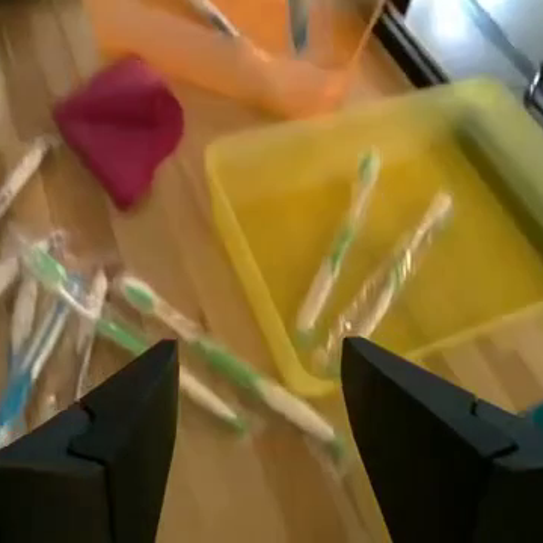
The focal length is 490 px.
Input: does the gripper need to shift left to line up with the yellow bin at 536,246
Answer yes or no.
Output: No.
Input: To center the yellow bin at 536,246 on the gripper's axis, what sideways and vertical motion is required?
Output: 23.7 cm to the right, 6.1 cm down.
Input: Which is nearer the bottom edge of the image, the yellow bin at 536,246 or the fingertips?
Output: The fingertips.
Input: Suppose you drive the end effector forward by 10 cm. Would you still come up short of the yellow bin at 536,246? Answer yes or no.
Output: Yes.
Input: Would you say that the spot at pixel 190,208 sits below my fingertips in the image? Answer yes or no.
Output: No.
